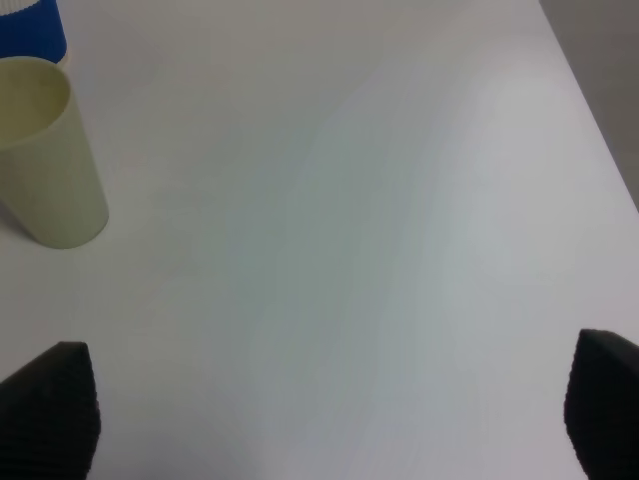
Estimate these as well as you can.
From the fingertips, the distance to the tall pale yellow-green cup @ (45,161) comes to 27 centimetres.
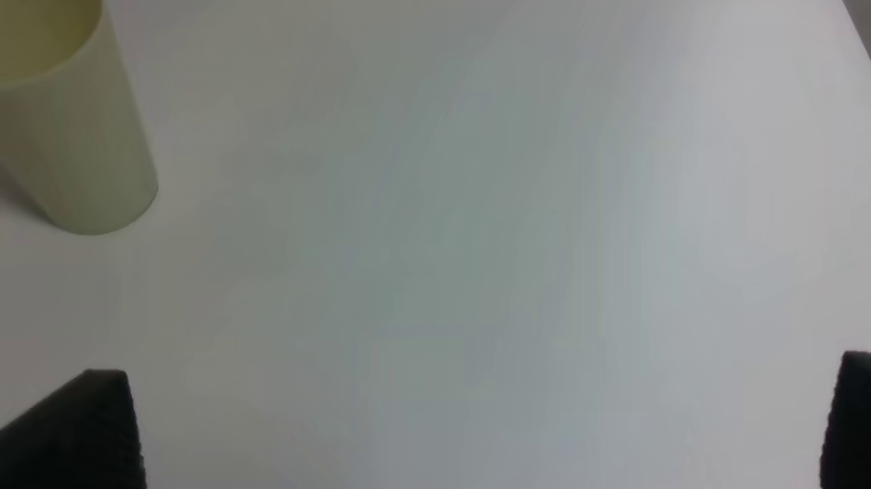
From the fingertips, the distance to the yellow-green cup @ (66,92) comes to 26 centimetres.
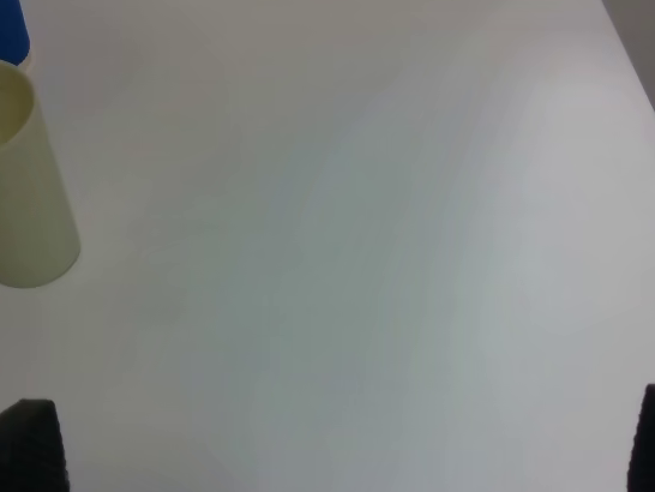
From the fingertips, the distance to the pale green cup @ (4,169) comes to 26 centimetres.
